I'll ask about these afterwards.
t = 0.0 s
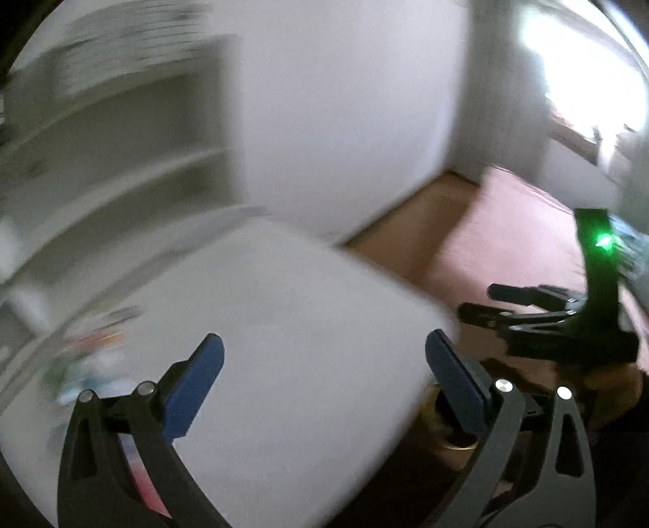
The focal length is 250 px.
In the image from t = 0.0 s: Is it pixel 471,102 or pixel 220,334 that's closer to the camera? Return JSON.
{"value": "pixel 220,334"}
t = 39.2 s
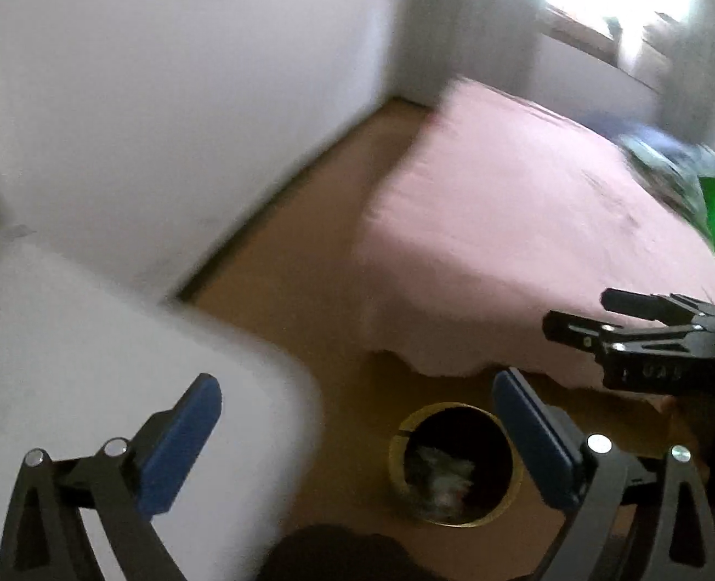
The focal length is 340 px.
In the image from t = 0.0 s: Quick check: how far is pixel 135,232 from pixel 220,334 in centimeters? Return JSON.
{"value_cm": 32.0}
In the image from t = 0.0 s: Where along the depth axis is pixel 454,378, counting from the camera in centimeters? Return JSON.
{"value_cm": 7.7}
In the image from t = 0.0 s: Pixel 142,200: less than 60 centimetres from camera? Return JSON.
{"value": true}
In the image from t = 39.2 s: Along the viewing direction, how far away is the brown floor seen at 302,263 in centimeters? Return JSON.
{"value_cm": 114.4}
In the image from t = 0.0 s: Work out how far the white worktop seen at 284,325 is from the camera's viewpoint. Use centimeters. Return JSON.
{"value_cm": 27.3}
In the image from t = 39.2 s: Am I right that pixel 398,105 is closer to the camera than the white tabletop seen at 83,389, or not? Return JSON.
{"value": false}
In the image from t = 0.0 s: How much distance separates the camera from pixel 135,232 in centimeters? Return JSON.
{"value_cm": 38.4}
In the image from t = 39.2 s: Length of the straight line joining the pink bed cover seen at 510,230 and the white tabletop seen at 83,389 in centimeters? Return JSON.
{"value_cm": 78.1}
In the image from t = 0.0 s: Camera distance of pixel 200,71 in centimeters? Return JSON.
{"value_cm": 32.1}
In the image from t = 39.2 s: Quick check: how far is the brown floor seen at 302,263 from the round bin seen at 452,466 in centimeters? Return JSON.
{"value_cm": 79.4}
